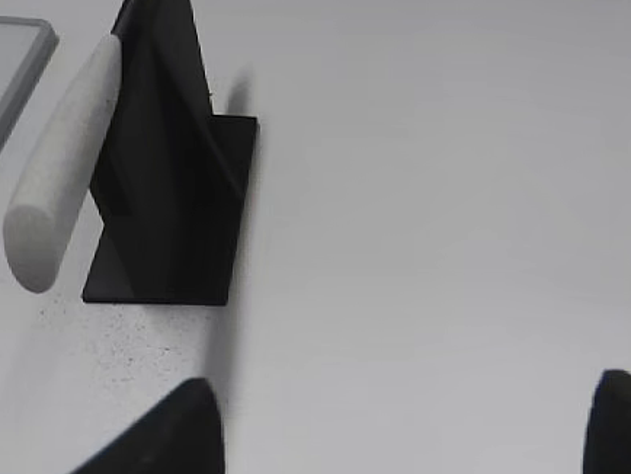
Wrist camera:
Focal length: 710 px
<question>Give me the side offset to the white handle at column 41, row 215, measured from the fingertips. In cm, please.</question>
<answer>About 12.4 cm to the left.</answer>
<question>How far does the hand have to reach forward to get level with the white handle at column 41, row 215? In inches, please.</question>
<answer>About 5.5 in, forward only.</answer>
